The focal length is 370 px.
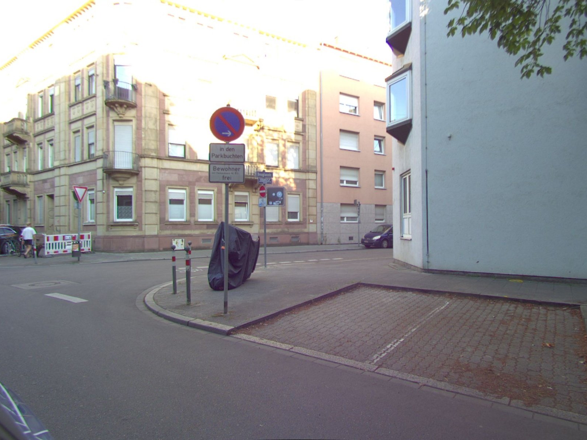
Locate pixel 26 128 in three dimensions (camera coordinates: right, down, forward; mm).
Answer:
(-18627, -6270, 26045)

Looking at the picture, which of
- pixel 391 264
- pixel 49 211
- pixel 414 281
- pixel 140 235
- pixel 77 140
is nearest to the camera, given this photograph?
pixel 414 281

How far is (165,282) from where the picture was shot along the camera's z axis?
10084 millimetres

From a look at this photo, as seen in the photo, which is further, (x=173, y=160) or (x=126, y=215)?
(x=126, y=215)

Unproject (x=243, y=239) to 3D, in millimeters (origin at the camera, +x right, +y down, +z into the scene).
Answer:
(-1195, 466, 8851)

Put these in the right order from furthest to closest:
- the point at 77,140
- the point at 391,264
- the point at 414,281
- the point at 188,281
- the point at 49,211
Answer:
1. the point at 49,211
2. the point at 77,140
3. the point at 391,264
4. the point at 188,281
5. the point at 414,281

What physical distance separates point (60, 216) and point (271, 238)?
43.1ft

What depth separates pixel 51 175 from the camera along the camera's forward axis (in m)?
24.2

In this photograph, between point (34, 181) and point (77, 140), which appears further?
point (34, 181)

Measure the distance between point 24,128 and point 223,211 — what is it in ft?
52.3

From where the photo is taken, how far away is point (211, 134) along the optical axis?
5.81 metres

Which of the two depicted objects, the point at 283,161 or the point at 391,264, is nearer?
the point at 391,264

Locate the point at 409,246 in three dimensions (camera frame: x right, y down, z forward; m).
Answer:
(3.63, 0.81, 11.28)

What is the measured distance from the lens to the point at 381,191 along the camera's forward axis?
96.5ft

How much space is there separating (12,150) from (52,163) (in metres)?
6.62

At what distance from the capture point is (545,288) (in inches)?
308

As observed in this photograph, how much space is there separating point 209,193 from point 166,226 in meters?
3.22

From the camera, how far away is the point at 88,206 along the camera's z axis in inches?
852

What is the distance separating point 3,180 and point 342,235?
2435cm

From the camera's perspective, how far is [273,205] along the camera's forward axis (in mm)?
12778

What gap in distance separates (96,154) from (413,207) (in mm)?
17553

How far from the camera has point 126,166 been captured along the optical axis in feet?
65.9

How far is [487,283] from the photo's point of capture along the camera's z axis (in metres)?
8.21
